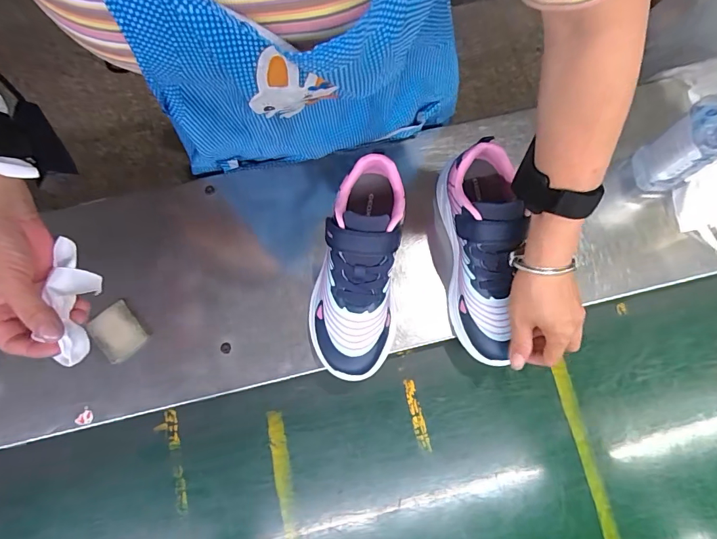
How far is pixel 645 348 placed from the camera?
0.513m

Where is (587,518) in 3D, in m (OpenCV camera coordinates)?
(0.254, 0.275, 0.470)

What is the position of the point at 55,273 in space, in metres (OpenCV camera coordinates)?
(-0.245, 0.003, 0.342)

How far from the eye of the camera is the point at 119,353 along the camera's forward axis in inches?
18.84

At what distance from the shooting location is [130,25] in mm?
246

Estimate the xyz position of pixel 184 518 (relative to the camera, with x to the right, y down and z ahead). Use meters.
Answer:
(-0.194, 0.278, 0.473)

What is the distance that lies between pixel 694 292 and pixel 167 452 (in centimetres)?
66.3

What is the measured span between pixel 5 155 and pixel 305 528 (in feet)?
1.492

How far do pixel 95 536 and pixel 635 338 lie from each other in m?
0.658

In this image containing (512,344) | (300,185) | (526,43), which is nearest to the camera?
(512,344)

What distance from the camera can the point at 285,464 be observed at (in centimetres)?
48.6

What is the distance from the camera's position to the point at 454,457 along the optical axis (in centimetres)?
48.7

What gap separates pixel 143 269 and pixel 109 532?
0.294 meters

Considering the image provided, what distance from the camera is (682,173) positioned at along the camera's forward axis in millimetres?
481

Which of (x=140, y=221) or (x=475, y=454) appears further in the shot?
(x=140, y=221)

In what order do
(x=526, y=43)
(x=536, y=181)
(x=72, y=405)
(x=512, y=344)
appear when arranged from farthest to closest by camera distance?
(x=526, y=43)
(x=72, y=405)
(x=512, y=344)
(x=536, y=181)

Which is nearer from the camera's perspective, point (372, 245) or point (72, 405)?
point (372, 245)

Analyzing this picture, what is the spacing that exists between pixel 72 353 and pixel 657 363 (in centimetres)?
60.8

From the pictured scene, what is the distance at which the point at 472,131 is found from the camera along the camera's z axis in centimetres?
54.9

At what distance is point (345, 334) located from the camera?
439 millimetres

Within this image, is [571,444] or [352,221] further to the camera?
[571,444]

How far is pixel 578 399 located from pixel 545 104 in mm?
351

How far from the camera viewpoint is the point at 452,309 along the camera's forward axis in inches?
19.16
